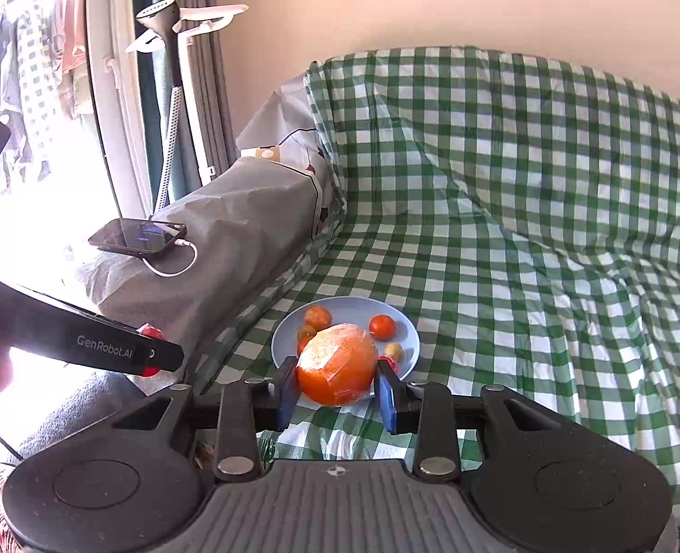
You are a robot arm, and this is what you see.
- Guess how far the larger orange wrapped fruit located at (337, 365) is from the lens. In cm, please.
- 12 centimetres.
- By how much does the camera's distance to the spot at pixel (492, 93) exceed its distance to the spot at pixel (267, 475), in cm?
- 58 centimetres.
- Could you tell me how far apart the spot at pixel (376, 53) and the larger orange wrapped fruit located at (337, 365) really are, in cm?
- 83 centimetres.
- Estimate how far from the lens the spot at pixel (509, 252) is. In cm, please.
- 64 centimetres.
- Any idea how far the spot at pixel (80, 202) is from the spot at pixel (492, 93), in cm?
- 131 centimetres.
